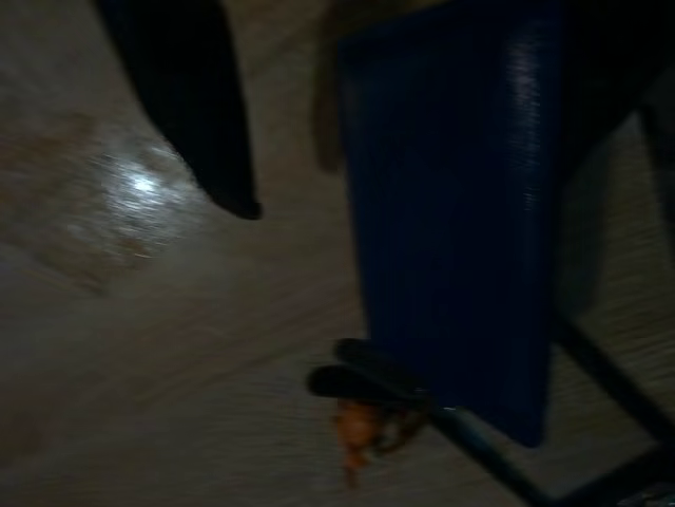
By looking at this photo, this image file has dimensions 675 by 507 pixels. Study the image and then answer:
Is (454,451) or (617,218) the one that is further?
(454,451)

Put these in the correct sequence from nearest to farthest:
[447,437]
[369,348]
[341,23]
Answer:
[341,23]
[369,348]
[447,437]

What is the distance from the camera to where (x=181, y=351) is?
18.0 centimetres

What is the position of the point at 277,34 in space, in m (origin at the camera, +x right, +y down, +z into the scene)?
(-0.017, -0.066, 0.122)

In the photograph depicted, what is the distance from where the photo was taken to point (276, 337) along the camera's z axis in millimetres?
170

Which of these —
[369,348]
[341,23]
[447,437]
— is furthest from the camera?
[447,437]

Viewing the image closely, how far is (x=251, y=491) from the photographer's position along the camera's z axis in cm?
21.0

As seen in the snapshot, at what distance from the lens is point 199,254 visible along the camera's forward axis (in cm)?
16.1

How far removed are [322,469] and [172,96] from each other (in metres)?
0.179

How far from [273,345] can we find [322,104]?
0.096 m

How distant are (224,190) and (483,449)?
0.508ft

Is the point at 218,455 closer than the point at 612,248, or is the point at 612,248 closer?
the point at 612,248

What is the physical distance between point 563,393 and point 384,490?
0.093 metres

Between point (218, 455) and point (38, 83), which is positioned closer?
point (38, 83)

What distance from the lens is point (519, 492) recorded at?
0.602 feet

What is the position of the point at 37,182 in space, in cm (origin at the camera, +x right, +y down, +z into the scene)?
(-11.3, -2.9, 15.7)

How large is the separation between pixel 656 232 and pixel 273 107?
12.7 cm

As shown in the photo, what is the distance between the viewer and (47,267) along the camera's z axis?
0.173m

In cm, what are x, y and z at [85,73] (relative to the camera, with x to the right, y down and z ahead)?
(-8.3, -6.1, 13.7)

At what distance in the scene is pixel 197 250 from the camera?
0.160 metres

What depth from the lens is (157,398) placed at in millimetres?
193

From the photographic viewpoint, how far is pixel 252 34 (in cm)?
12.3

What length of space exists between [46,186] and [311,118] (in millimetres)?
107
